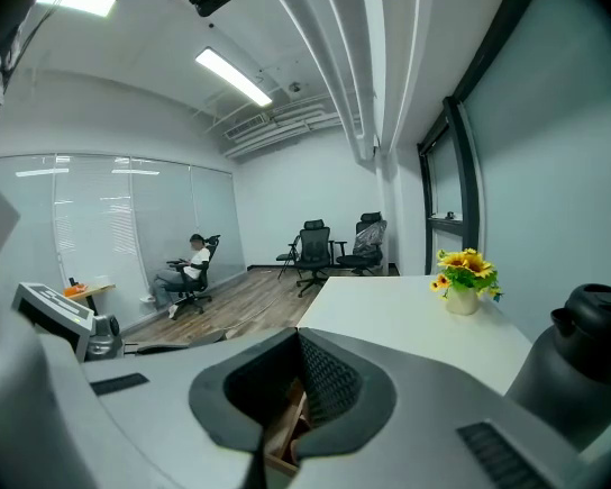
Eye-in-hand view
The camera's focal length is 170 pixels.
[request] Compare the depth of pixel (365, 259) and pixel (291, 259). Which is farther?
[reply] Pixel (291, 259) is the farther one.
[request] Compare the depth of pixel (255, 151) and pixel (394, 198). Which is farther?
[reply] Pixel (255, 151) is the farther one.
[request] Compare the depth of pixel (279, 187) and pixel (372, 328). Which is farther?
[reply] Pixel (279, 187) is the farther one.
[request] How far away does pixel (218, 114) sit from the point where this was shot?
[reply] I'd estimate 8.9 ft.
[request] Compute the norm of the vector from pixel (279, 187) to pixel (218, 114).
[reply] I get 6.6 ft.
